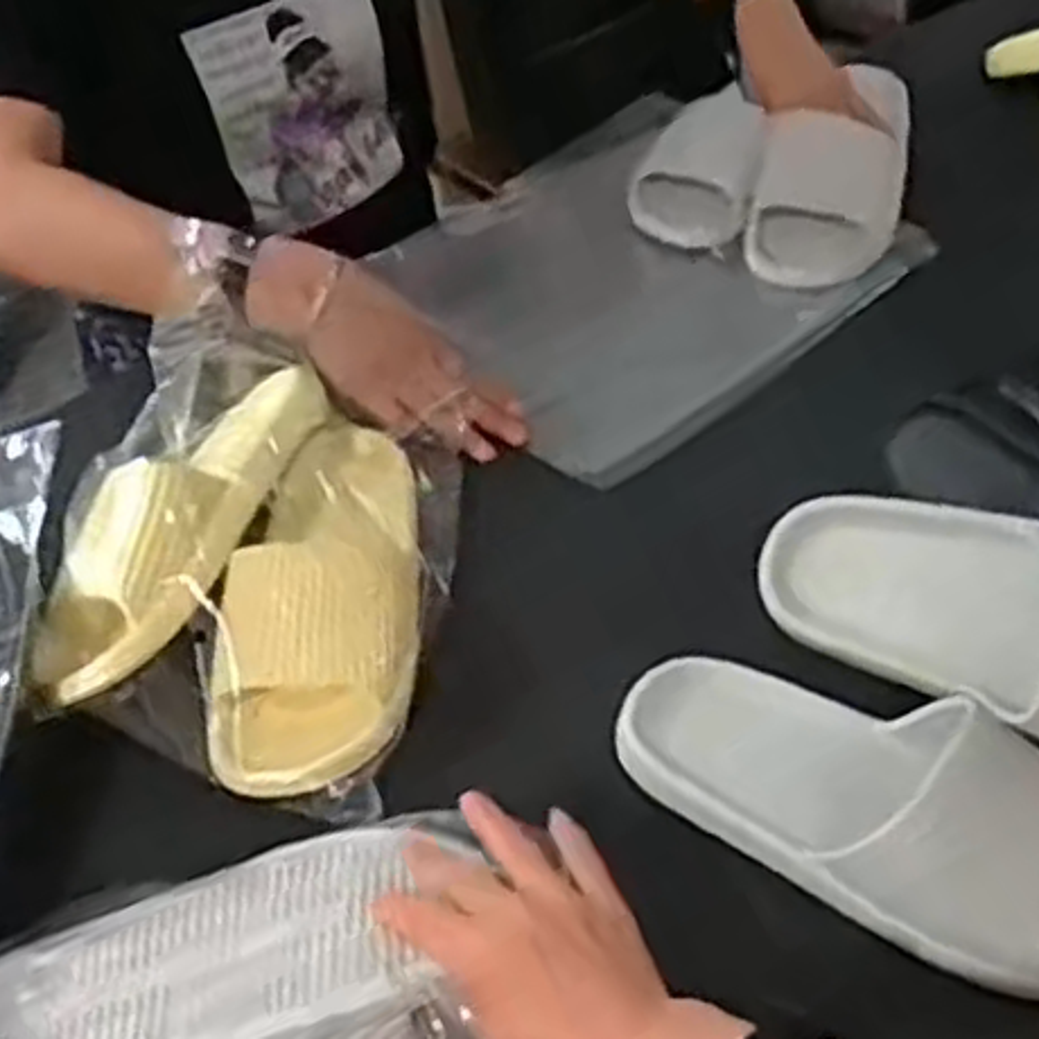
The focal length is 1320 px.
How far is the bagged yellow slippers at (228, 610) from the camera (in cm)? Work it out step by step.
Edges: (311, 367), (186, 767)
Actual span parallel to the image plane ≈ 24.1 cm
Span in the image = √((311 − 186)² + (767 − 367)²) = 419 px
Depth = focal length × actual span ÷ span in the image = 1320 × 24.1 ÷ 419 = 75.9 cm
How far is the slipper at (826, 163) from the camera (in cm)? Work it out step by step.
Edges: (849, 65), (814, 289)
Actual span parallel to the image plane ≈ 18.7 cm
Span in the image = √((849 − 814)² + (289 − 65)²) = 227 px
Depth = focal length × actual span ÷ span in the image = 1320 × 18.7 ÷ 227 = 108.7 cm
